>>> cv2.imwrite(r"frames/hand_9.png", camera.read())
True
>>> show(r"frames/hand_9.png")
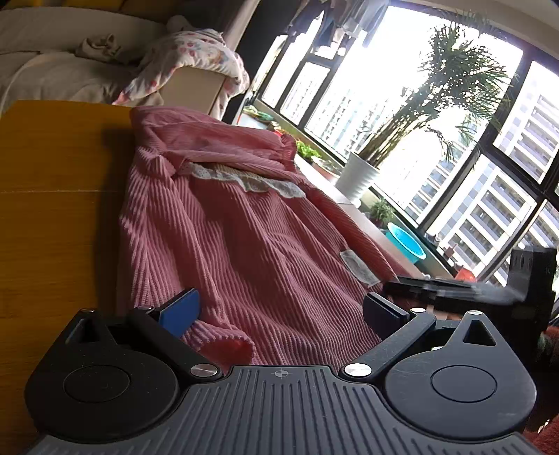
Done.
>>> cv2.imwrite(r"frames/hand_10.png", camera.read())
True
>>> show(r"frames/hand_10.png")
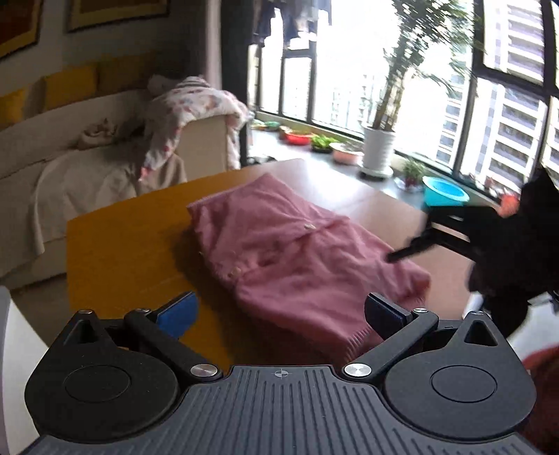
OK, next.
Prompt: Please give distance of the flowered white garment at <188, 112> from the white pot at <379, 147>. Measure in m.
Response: Estimated: 1.63 m.

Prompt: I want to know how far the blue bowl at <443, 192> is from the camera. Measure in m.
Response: Close to 1.71 m.

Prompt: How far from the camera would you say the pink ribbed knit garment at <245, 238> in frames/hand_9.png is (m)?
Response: It's about 0.22 m away.

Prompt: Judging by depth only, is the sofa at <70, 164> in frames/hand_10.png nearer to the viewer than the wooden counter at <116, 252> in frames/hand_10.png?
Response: No

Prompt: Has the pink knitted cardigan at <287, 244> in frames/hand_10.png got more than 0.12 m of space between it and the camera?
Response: Yes

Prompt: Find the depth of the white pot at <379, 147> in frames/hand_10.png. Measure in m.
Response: Roughly 1.97 m from the viewpoint.

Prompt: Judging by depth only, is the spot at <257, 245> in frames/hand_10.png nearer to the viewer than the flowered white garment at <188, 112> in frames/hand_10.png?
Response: Yes

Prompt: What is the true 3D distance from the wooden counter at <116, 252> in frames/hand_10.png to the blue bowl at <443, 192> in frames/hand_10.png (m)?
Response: It comes to 2.06 m.

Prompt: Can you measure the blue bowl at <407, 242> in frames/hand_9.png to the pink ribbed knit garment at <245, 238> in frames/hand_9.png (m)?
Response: Approximately 1.89 m.

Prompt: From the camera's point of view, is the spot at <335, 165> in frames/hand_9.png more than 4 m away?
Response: No

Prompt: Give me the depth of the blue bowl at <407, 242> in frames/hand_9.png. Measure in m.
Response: Approximately 1.83 m.

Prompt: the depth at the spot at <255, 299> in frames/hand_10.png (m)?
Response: Looks like 0.25 m.

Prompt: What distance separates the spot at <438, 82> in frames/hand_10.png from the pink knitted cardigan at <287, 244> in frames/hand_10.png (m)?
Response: Just about 2.21 m.

